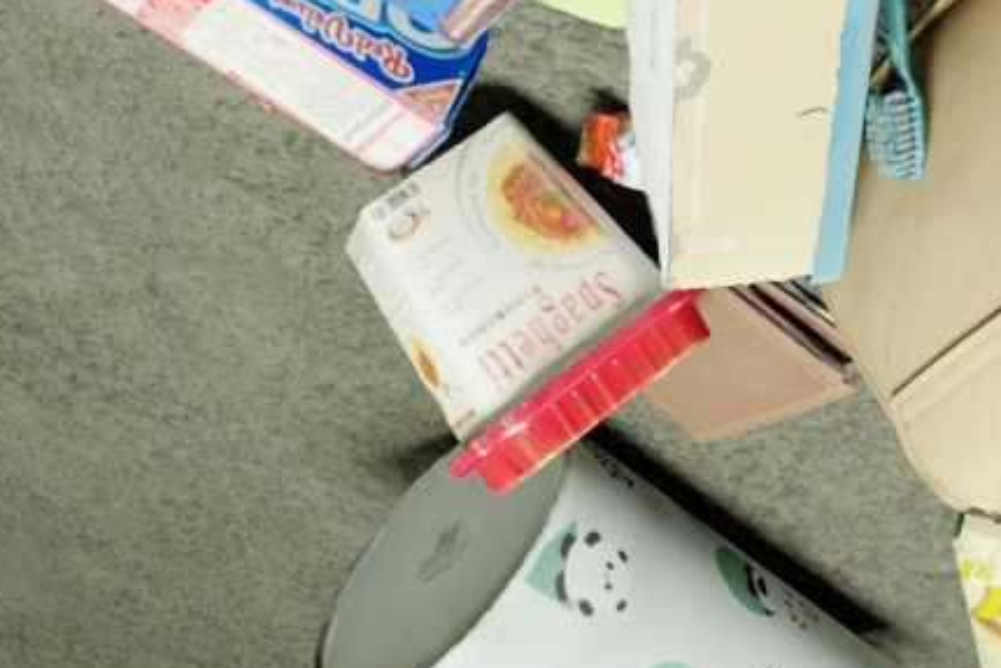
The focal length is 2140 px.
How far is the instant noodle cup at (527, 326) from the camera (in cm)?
87.9
